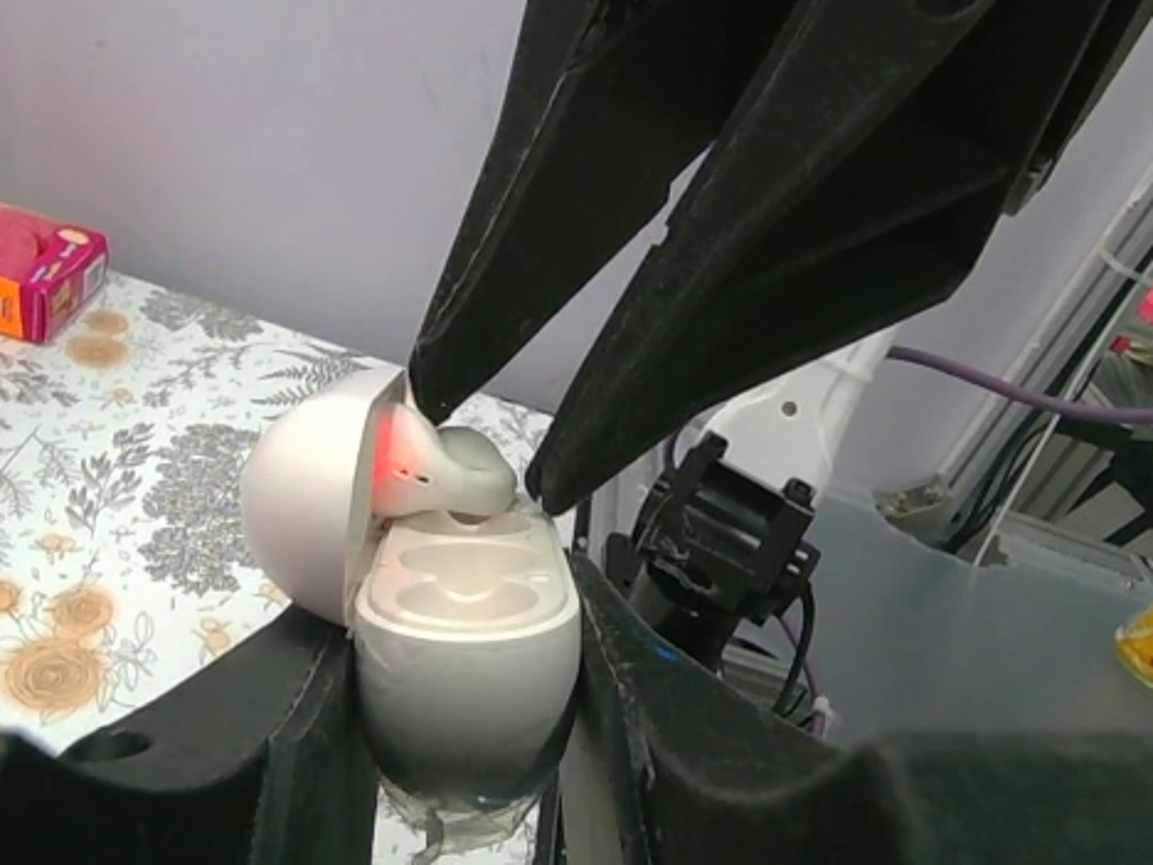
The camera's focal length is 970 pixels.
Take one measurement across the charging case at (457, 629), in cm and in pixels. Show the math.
Real span ≈ 4.9 cm
Edge pixels: (316, 394), (544, 774)
Apparent span = sqrt((544 - 316)^2 + (774 - 394)^2) = 443 px
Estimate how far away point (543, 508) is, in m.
0.136
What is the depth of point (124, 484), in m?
0.558
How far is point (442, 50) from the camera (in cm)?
67.2
